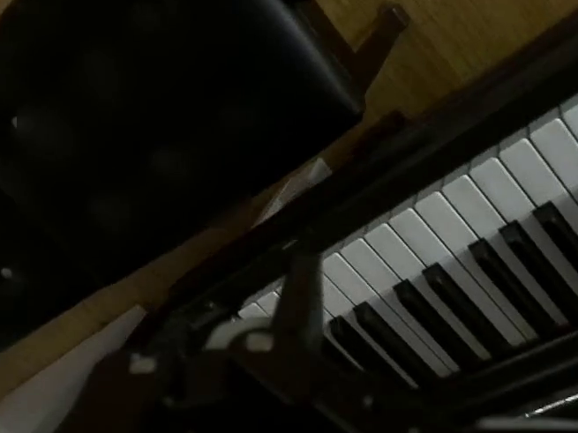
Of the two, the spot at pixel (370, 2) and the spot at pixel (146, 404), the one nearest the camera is the spot at pixel (146, 404).
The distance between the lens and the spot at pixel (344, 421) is 8.8 cm.
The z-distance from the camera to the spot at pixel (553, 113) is 39.3 cm.
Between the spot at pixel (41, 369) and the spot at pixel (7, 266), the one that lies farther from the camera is the spot at pixel (41, 369).
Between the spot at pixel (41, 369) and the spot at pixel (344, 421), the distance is 193.5 cm.
